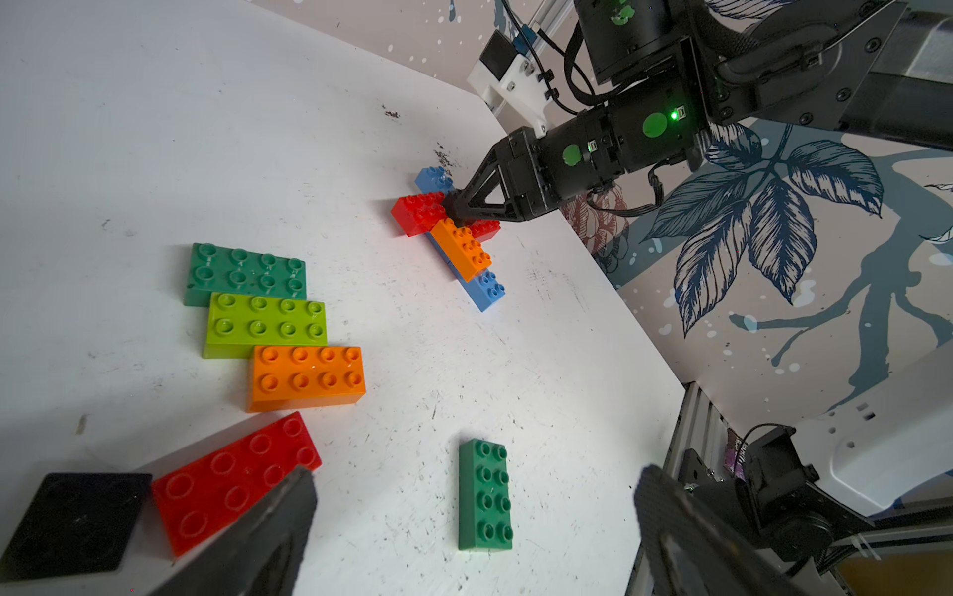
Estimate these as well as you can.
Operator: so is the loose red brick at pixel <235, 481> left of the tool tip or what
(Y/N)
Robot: Y
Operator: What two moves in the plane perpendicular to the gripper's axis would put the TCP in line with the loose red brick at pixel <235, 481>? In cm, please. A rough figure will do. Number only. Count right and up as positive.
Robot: -11, -6
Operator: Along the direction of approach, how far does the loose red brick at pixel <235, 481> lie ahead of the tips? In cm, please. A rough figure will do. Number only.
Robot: 4
